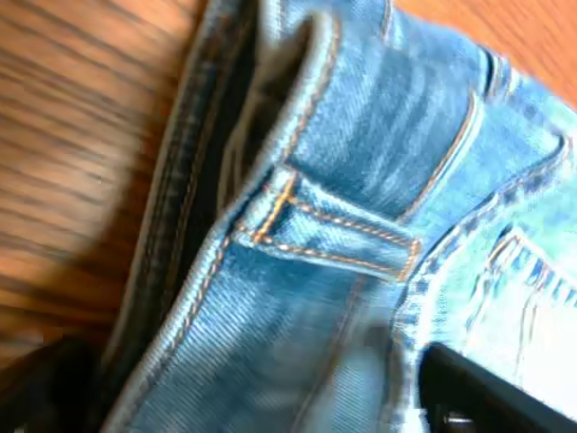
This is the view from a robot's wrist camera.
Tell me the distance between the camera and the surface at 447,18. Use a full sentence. Relative to the camera, the surface at 447,18 sits at a depth of 13.3 cm.
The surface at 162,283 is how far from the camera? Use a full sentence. The picture puts the surface at 162,283 at a depth of 8.9 cm.
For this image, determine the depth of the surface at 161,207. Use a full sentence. The surface at 161,207 appears at a camera distance of 8.9 cm.
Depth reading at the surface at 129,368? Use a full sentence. The depth of the surface at 129,368 is 8.8 cm.
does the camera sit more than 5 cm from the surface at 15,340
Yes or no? Yes.
